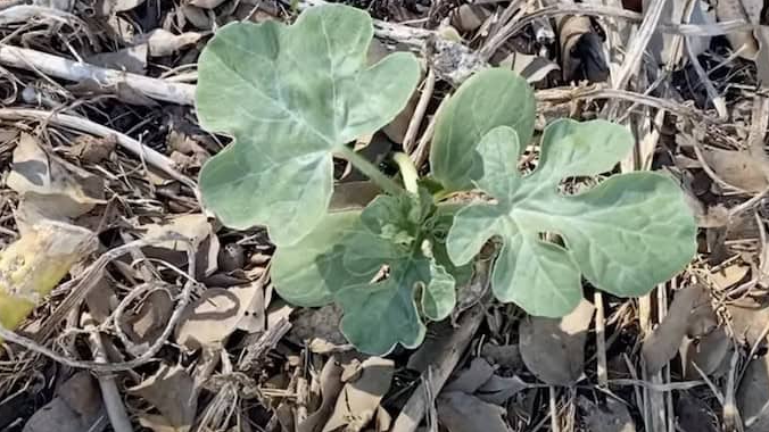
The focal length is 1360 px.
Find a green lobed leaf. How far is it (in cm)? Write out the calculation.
Location: (586, 223)
Opposite edges: (461, 212), (696, 232)
Span in the image = sqrt((696 - 461)^2 + (232 - 212)^2) = 236 px
True span: about 7.4 cm
Depth = focal length * true span / span in the image = 1360 * 7.4 / 236 = 42.6 cm
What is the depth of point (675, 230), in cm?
41.8
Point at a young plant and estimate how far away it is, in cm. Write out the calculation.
Location: (433, 212)
Opposite edges: (196, 110), (681, 267)
Span in the image = sqrt((681 - 196)^2 + (267 - 110)^2) = 510 px
True span: about 16.4 cm
Depth = focal length * true span / span in the image = 1360 * 16.4 / 510 = 43.7 cm
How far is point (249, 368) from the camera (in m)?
0.47
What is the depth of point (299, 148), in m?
0.44
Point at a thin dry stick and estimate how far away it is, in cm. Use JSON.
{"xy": [77, 126], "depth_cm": 50.1}
